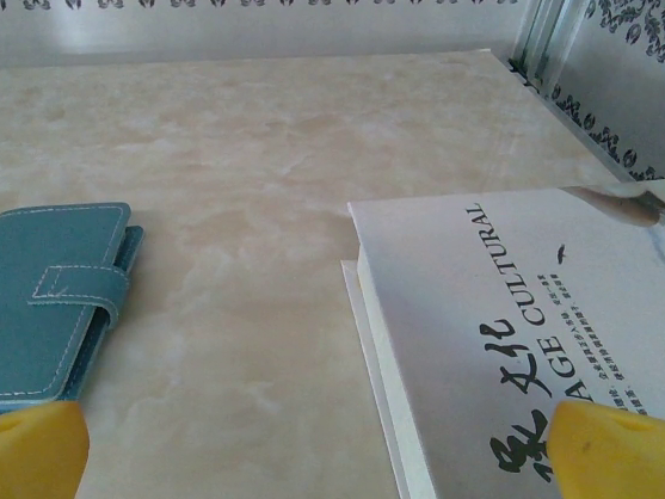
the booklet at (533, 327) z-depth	17 centimeters
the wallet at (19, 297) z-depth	19 centimeters
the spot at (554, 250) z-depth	20 centimeters
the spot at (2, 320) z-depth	18 centimeters
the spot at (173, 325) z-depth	21 centimeters
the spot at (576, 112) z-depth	46 centimeters
